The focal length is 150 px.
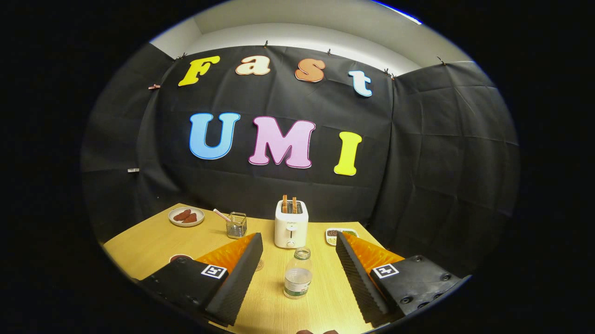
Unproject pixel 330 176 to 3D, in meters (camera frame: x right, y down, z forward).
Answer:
(0.165, 0.021, 0.863)

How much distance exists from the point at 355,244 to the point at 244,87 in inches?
38.94

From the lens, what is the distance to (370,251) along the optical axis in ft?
0.31

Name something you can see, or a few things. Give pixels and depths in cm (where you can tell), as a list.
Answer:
- plate (186, 215): 57.0 cm
- wooden table (153, 246)
- glass cup (236, 225)
- dark round coaster (178, 256)
- small dish (333, 233): 64.1 cm
- clear plastic bottle (297, 273)

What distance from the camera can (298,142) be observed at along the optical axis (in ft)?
2.67

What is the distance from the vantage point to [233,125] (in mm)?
748

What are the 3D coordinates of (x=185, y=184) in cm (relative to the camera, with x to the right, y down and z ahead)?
(-71.6, 7.9, 74.4)

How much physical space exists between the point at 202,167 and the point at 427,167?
134.0 centimetres

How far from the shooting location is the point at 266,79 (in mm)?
745

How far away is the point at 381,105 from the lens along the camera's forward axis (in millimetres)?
893

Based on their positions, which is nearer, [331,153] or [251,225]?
[251,225]

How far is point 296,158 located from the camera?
2.684ft

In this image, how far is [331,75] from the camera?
2.666 ft

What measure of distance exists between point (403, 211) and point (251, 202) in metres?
0.96

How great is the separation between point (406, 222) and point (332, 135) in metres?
0.81

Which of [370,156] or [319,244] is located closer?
[319,244]

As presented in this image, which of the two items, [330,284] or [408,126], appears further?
[408,126]

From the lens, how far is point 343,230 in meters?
0.68
